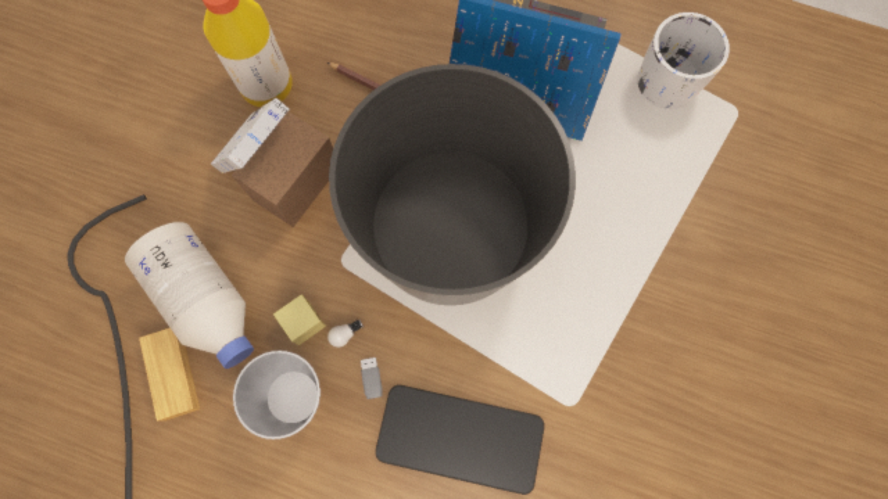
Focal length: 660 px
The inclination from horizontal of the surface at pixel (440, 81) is 83 deg.
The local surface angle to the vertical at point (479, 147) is 7 deg.
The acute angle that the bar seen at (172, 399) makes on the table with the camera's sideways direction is 72 deg.
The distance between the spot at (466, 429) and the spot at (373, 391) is 92 mm.
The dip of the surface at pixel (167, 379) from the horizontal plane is 0 deg.
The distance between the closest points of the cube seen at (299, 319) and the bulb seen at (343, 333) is 8 mm.
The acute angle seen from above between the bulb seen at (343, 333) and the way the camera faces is 58 deg.
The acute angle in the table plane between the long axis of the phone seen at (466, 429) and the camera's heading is 78 deg.
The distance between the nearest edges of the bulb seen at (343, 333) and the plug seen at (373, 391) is 21 mm.
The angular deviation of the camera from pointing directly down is 15 deg.
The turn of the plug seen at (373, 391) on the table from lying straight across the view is 79 deg.
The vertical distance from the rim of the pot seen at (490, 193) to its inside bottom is 135 mm.
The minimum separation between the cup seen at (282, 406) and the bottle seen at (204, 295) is 20 mm.
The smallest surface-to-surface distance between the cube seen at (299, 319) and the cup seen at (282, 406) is 18 mm.
